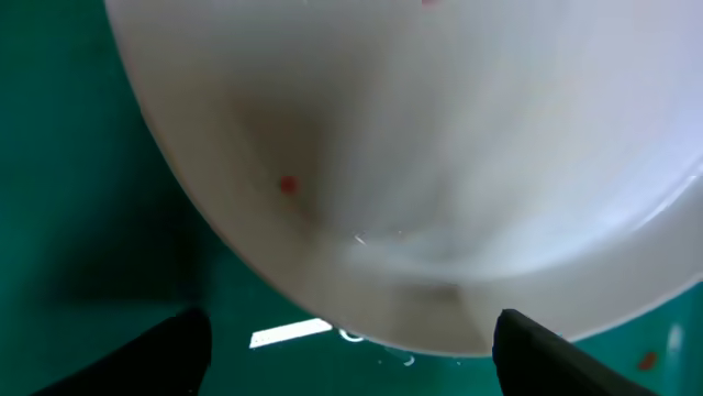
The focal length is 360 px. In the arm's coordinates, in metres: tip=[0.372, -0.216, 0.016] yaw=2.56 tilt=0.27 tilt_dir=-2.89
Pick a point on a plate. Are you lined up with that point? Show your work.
Plate: pixel (441, 131)
Where the gripper would land: (341, 299)
Gap right in the image ≈ 0.030 m
Gap up in the image ≈ 0.049 m
Image right, in the arm's axes = (cos(yaw), sin(yaw)) = (cos(2.56), sin(2.56)) = (-0.836, 0.549)
Image up, in the arm's axes = (-sin(yaw), cos(yaw)) = (-0.549, -0.836)
Move = gap right * image right + gap up * image up = 0.030 * (-0.836, 0.549) + 0.049 * (-0.549, -0.836) = (-0.052, -0.024) m
New position = tip + move = (0.372, -0.216) + (-0.052, -0.024) = (0.320, -0.240) m
Length of the move = sqrt((-0.052)^2 + (-0.024)^2) = 0.057 m
Lined up (within 0.02 m)? 0.057 >= 0.02, so no
